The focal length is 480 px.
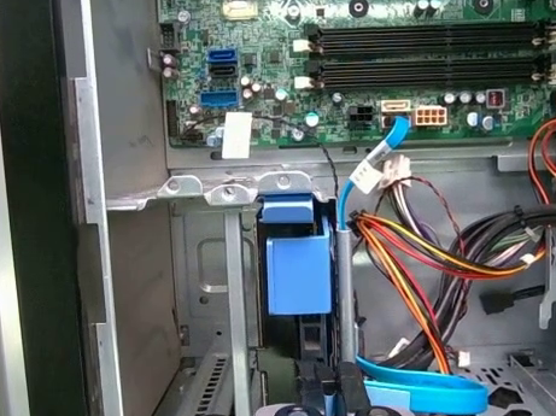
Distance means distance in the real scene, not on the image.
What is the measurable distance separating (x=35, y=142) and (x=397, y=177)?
20.5 cm

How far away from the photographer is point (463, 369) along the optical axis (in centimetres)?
31.1

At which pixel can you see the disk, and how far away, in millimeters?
[344, 302], 171 millimeters

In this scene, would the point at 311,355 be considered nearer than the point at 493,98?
Yes

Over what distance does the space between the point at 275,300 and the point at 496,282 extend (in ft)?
0.698

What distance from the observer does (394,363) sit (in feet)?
0.821

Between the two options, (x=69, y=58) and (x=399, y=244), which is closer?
(x=69, y=58)

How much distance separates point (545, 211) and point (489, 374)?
0.120 metres

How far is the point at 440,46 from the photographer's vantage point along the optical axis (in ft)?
0.912

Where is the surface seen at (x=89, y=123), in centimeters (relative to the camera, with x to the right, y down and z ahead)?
(-5.8, -2.6, 14.8)

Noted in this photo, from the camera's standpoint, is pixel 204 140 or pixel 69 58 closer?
pixel 69 58

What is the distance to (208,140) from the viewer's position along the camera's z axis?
28.7 cm

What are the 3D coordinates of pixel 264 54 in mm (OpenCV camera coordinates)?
(-8, -93, 289)

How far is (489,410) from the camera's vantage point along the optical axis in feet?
0.866

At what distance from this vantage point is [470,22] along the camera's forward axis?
0.279 metres

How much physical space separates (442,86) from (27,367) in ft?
0.826

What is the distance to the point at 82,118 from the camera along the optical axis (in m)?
0.147

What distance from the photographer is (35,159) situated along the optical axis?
0.471ft
